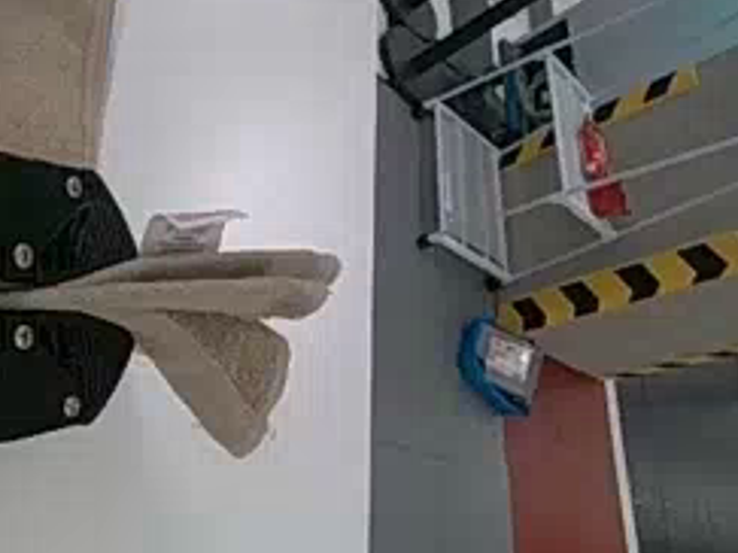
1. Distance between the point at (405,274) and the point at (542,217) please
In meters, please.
0.57 m
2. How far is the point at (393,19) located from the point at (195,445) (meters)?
2.20 m
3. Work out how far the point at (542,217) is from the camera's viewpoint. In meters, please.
2.27 m
